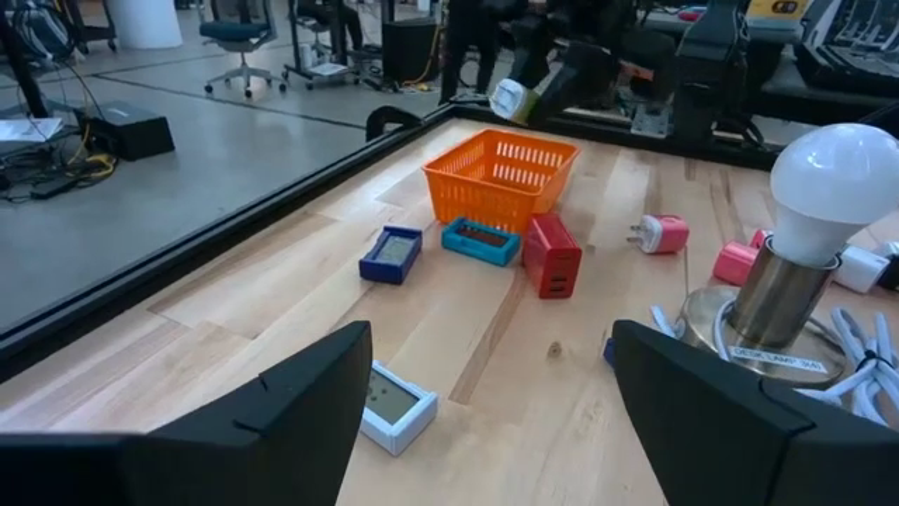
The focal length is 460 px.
Q1. If a push sent the white bulb sliding toward the red block at x=551, y=255, which direction would it head from the camera's viewpoint, right or left?
A1. left

Q2. Sweeping the red block at x=551, y=255 farther from the white bulb: fingers go on which side of the red block at x=551, y=255, left or right, in the camera view?
A2. right

